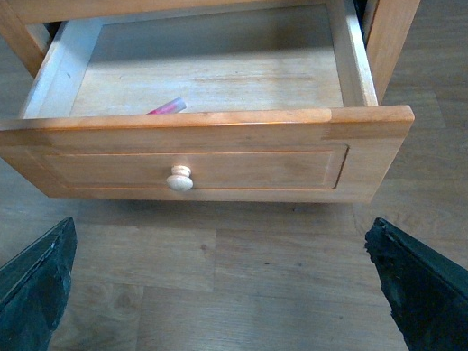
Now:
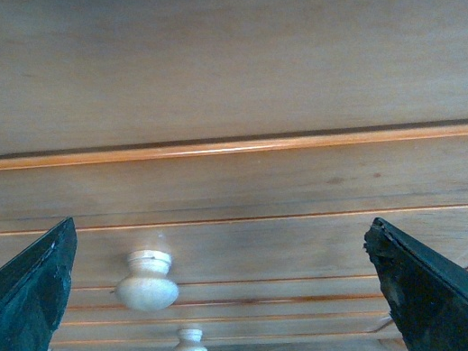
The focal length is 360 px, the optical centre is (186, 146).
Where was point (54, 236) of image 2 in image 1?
on the gripper
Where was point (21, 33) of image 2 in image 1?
out of view
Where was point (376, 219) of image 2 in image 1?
on the gripper
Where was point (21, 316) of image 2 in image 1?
on the gripper
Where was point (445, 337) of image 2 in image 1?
on the gripper
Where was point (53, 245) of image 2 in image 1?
on the gripper
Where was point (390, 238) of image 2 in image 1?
on the gripper
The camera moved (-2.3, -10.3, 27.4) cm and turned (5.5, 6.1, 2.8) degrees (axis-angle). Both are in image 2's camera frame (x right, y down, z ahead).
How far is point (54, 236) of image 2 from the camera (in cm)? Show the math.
Match in image 1: it moves with the camera, so can't triangulate
Depth by eye ≈ 8.7 cm
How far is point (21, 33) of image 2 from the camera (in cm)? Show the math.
Match in image 1: out of view, so can't triangulate
Depth by eye ≈ 6.4 cm
